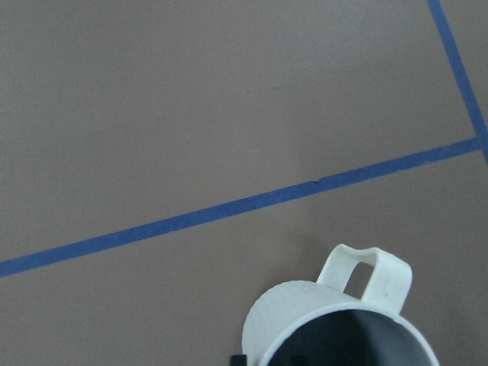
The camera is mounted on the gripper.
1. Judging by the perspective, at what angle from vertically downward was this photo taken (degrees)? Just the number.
9
